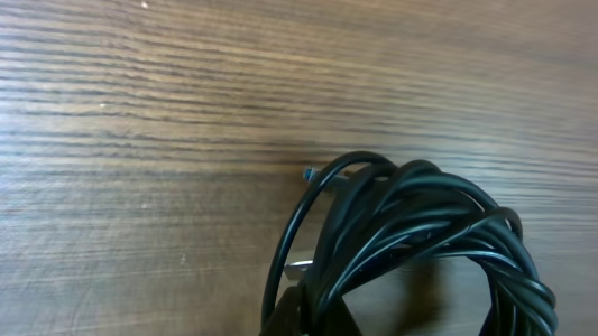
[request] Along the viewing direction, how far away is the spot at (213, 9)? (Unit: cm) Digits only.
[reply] 11.8
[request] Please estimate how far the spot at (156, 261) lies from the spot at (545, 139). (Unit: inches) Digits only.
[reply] 6.5
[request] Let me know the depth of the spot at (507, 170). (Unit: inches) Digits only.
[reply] 5.9
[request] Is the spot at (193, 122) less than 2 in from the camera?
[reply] No
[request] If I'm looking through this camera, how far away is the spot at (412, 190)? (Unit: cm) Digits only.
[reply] 10.5
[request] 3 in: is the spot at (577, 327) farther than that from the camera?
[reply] Yes
